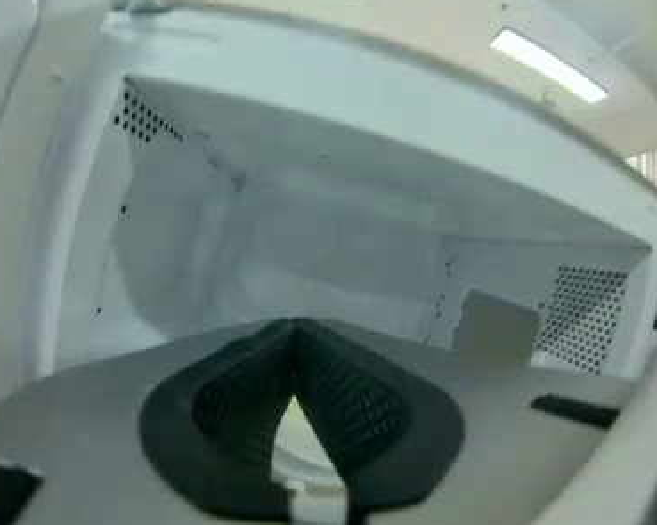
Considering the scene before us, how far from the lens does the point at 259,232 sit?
29.6 centimetres

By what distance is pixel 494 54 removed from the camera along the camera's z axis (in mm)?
1788

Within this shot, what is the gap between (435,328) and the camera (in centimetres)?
33.8

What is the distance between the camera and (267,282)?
31.1 centimetres

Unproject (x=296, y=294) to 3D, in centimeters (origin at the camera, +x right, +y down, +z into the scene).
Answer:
(-3.7, 3.8, 32.1)

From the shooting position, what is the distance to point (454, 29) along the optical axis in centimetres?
161.0

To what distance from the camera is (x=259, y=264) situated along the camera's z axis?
0.998ft

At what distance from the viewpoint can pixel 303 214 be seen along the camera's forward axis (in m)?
0.301

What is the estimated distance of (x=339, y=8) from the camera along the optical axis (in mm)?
1594

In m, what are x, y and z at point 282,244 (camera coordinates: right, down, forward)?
(-0.053, -0.019, 0.305)

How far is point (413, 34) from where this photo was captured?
1.796m
